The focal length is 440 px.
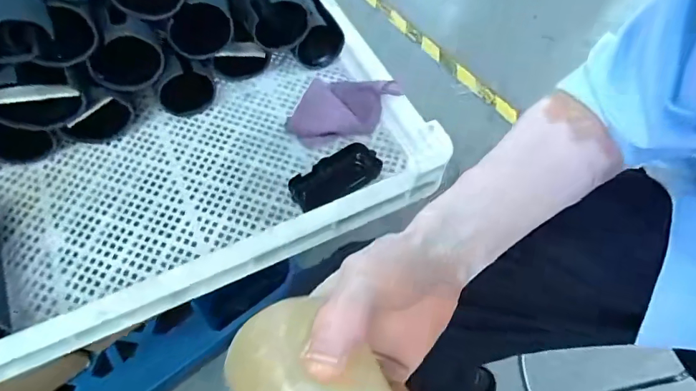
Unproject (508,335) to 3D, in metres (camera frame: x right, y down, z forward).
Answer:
(0.119, 0.104, 0.327)

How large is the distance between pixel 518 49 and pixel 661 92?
68.00 inches

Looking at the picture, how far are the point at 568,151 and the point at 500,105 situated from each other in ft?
2.980

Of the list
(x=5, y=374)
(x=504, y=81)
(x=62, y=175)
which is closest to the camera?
(x=5, y=374)

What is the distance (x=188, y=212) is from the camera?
0.510 meters

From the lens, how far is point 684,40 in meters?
0.259

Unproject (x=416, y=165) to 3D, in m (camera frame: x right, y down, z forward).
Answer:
(0.075, -0.033, 0.485)

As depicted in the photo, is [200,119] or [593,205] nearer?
[593,205]

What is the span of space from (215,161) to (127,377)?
1.528ft

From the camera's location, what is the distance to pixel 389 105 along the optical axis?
548 mm

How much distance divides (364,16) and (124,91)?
3.104 feet

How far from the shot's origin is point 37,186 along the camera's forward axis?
521 millimetres

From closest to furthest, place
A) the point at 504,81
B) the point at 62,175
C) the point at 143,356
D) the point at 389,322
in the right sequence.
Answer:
the point at 389,322 < the point at 62,175 < the point at 143,356 < the point at 504,81

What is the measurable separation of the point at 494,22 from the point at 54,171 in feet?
5.542

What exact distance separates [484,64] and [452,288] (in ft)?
6.083

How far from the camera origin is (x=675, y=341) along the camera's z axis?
371 millimetres

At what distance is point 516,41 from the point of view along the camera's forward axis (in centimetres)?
182.0

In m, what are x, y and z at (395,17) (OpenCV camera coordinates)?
(0.144, -0.539, 1.333)

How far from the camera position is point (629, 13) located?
1.672 meters

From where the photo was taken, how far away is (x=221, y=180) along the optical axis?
532 mm

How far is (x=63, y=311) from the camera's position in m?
0.452

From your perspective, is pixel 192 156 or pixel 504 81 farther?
pixel 504 81

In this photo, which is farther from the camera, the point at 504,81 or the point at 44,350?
the point at 504,81
